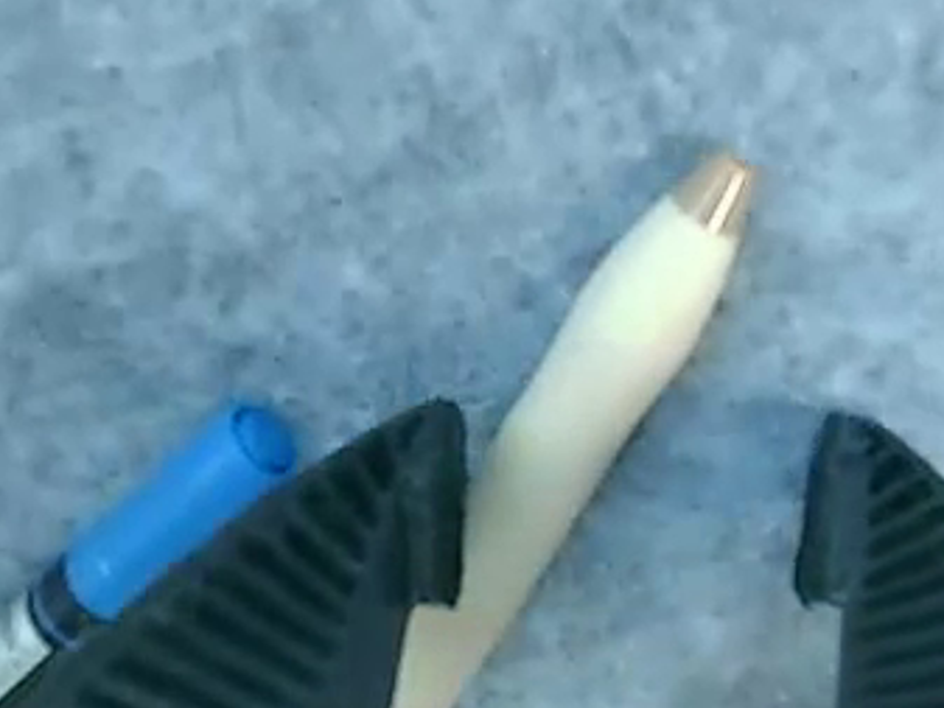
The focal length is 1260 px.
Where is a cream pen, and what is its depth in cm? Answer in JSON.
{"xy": [598, 373], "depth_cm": 11.2}
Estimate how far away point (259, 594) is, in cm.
9.5
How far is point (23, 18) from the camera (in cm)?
11.5
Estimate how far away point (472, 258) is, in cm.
11.9
